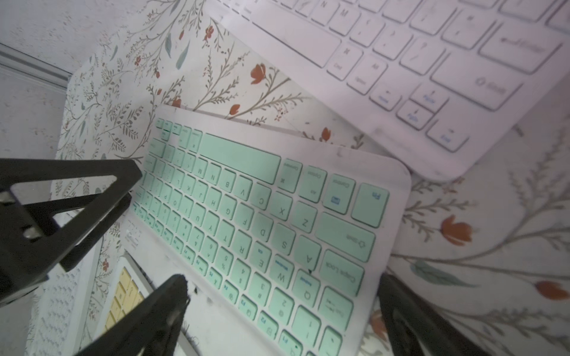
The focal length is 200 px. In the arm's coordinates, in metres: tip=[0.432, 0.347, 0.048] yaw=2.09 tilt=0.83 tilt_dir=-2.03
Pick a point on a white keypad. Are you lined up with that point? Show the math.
White keypad: at (424, 52)
Going straight down, the gripper lands at: (308, 274)
Gap right in the picture ≈ 0.069 m
Gap up in the picture ≈ 0.109 m
Picture right, in the arm's axes = (cos(yaw), sin(yaw)) = (cos(2.09), sin(2.09)) = (-0.496, 0.868)
Picture up, in the arm's axes = (-sin(yaw), cos(yaw)) = (-0.868, -0.496)
Move = gap right × picture right + gap up × picture up = 0.069 × (-0.496, 0.868) + 0.109 × (-0.868, -0.496) = (-0.129, 0.006) m
New position = tip + move = (0.432, 0.347) + (-0.129, 0.006) = (0.303, 0.353) m
Distance to move = √((-0.129)² + 0.006²) = 0.129 m
Lined up (within 0.02 m)? 0.129 ≥ 0.02, so no
